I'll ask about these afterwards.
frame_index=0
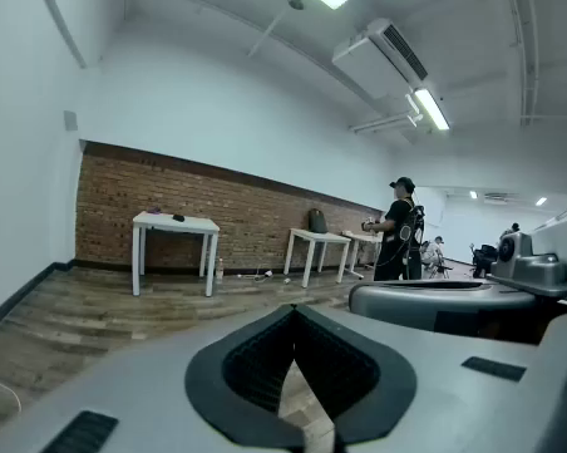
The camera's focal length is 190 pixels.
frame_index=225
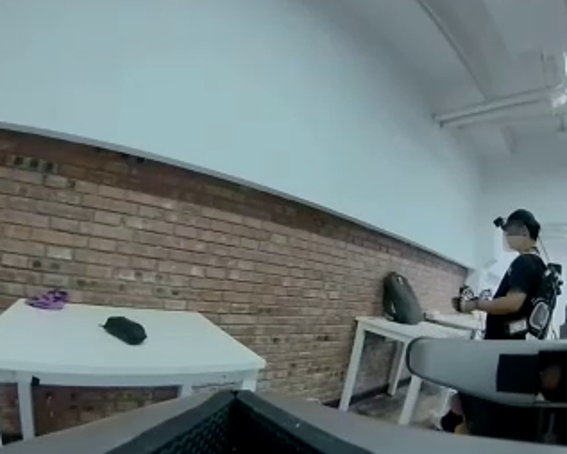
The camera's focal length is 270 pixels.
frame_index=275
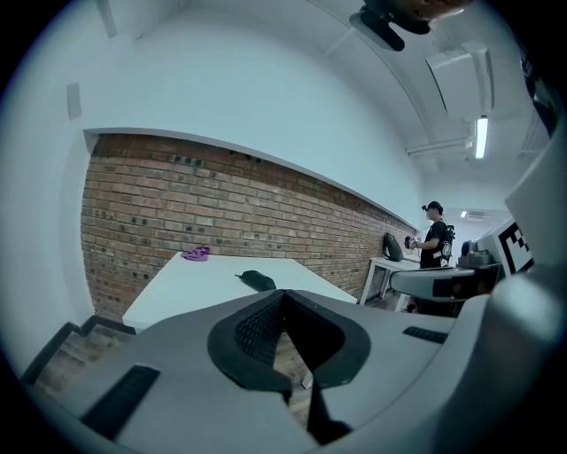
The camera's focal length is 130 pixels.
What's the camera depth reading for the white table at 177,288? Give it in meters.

0.37 m

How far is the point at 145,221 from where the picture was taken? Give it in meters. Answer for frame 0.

1.50 m

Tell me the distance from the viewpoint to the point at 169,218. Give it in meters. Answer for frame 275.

0.67 m

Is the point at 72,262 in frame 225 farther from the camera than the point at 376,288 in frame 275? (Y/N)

N

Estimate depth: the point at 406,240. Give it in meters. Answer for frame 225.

2.24 m

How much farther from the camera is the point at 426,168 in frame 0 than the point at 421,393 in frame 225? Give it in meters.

1.11 m

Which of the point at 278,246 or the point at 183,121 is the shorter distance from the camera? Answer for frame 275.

the point at 183,121

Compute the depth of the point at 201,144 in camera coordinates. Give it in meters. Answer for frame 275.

0.70 m

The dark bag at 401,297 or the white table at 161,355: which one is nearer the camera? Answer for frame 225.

the white table

